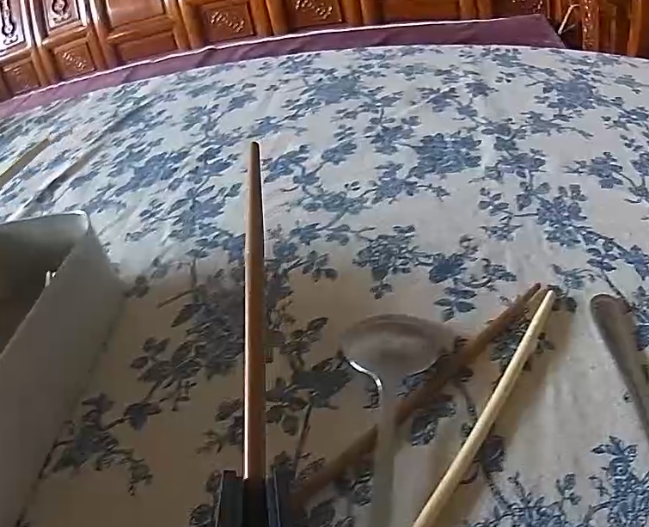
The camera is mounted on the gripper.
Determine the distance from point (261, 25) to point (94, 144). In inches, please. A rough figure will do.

Roughly 33 inches

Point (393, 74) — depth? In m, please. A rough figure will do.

Roughly 0.51 metres

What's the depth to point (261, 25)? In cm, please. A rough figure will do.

Roughly 120 centimetres

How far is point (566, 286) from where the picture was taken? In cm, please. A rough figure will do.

Roughly 25 centimetres

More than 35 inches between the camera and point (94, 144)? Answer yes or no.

No

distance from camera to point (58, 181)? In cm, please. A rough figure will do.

Roughly 45 centimetres

